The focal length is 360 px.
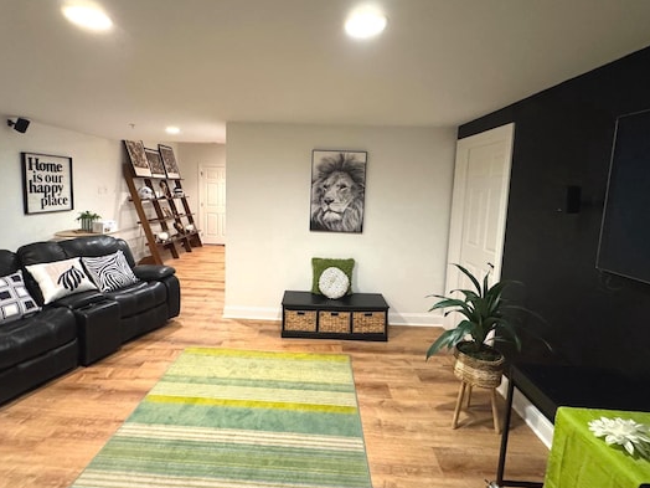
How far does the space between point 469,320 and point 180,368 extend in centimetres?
227

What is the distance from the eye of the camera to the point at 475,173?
3497mm

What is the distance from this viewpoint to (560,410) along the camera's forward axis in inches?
57.1

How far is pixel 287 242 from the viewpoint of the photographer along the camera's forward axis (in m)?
4.05

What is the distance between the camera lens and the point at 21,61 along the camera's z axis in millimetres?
1969

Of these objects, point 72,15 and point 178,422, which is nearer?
point 72,15

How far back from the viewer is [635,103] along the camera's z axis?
70.1 inches

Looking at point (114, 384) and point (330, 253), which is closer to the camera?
point (114, 384)

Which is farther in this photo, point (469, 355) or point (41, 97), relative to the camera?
point (41, 97)

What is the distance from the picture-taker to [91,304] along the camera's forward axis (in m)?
2.95

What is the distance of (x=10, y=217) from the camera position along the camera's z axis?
3.82 m

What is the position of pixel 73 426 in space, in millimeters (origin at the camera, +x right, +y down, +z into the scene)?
(-1575, 1141, 2158)

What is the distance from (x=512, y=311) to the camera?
9.01 feet

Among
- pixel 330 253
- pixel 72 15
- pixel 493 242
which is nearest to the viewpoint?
pixel 72 15

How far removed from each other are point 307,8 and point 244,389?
2.45 meters

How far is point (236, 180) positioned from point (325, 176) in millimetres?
980

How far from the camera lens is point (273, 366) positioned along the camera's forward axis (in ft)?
10.0

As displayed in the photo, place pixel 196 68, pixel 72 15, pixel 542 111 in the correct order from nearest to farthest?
pixel 72 15, pixel 196 68, pixel 542 111

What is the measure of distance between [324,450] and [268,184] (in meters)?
2.68

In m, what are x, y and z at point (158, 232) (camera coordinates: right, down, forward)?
(-3.30, -0.22, 6.90)

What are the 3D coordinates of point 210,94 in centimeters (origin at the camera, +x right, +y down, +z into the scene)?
(-87, -113, 268)

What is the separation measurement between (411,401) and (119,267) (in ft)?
9.76

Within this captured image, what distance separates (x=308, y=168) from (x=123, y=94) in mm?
1874
